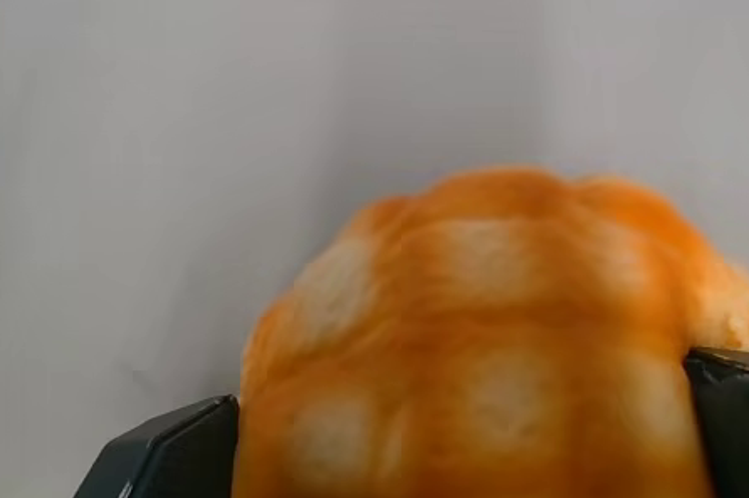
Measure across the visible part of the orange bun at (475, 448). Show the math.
Physical size ≈ 6.2 cm
Edge pixels: (238, 455), (699, 443)
Size in pixels = √((699 − 238)² + (455 − 443)²) = 461 px
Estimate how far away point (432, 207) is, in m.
0.097
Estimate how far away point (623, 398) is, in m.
0.081
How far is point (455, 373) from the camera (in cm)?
8.1
